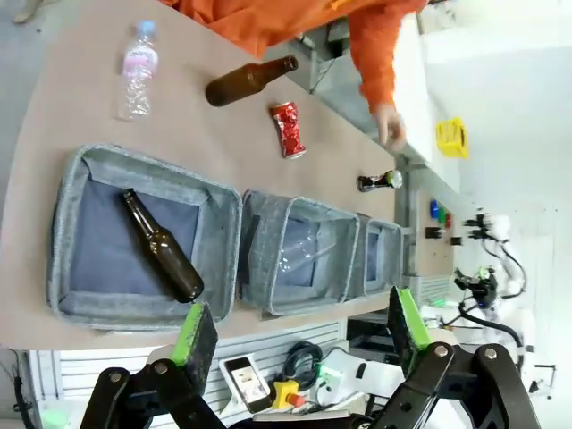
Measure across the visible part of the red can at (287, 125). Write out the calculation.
True size ≈ 11.8 cm
Edge pixels: (282, 105), (296, 156)
Size in pixels = √((296 − 282)² + (156 − 105)²) = 53 px
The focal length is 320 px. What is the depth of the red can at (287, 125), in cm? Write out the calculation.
Depth = focal length × true size ÷ size in pixels = 320 × 11.8 ÷ 53 = 71.2 cm
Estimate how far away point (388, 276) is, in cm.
107.7
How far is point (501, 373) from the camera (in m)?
0.08
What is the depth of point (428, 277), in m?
2.12
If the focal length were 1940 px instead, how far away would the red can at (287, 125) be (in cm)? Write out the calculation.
Depth = focal length × true size ÷ size in pixels = 1940 × 11.8 ÷ 53 = 431.9 cm
